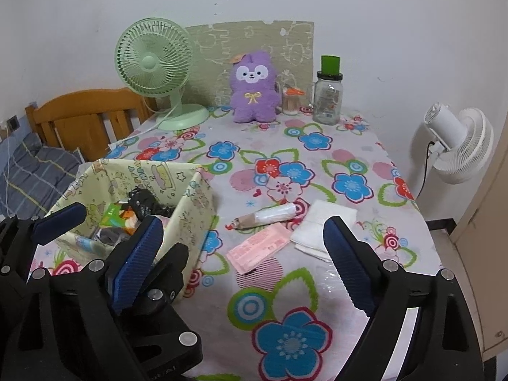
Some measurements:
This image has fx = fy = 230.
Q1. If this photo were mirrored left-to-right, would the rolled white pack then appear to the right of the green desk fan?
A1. No

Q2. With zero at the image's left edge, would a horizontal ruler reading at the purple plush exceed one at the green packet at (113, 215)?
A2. Yes

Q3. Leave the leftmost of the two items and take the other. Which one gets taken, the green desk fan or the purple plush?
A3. The purple plush

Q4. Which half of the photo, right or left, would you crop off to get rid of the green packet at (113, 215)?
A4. Left

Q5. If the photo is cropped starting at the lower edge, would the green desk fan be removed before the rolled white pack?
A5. No

